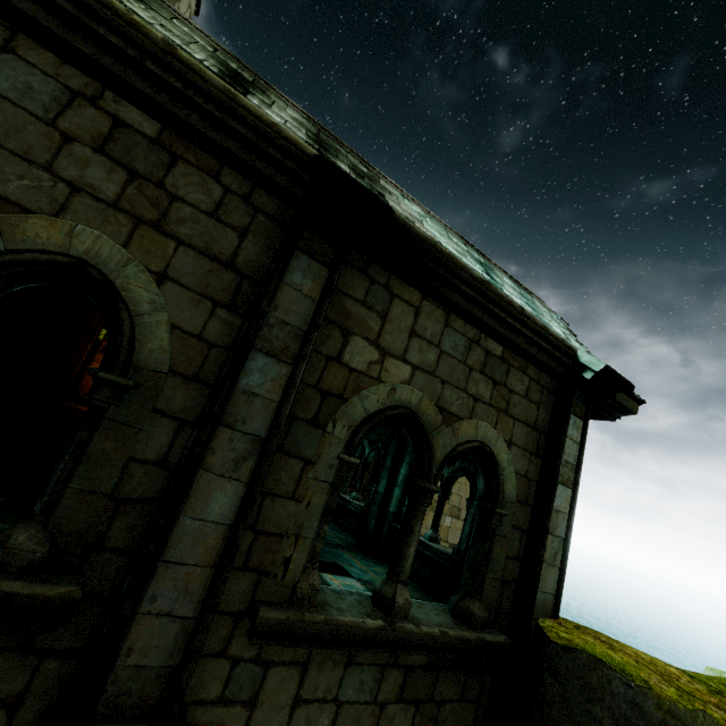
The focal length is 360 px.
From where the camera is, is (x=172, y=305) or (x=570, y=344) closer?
(x=172, y=305)

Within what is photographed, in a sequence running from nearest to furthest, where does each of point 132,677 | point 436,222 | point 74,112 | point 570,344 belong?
point 132,677 → point 74,112 → point 570,344 → point 436,222

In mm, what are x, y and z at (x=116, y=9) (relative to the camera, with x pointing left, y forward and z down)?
(1570, 2311, -2249)

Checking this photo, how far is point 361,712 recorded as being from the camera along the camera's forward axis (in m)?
3.09

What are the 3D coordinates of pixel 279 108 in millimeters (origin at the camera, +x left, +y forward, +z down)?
(953, 4148, -2910)

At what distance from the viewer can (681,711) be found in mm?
2938

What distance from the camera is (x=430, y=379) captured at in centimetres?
372

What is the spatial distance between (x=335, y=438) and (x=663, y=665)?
400cm

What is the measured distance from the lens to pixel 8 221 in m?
2.17

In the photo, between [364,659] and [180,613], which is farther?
[364,659]

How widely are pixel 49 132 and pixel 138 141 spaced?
1.62 ft

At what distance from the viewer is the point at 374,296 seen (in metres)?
3.44

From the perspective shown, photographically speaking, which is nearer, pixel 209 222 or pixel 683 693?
pixel 209 222

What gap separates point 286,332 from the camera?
2.84 meters

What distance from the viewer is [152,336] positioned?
250 cm

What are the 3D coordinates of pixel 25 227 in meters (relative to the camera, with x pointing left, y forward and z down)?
(2.05, 2.21, -0.82)

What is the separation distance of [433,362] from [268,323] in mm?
1777

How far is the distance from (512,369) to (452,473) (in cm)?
517

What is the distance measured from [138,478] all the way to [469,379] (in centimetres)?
314

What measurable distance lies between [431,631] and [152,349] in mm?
3359

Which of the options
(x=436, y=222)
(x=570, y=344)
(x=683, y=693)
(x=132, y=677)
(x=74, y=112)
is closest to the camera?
(x=132, y=677)

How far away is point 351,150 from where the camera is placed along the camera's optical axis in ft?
16.6

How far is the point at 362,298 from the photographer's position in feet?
11.1
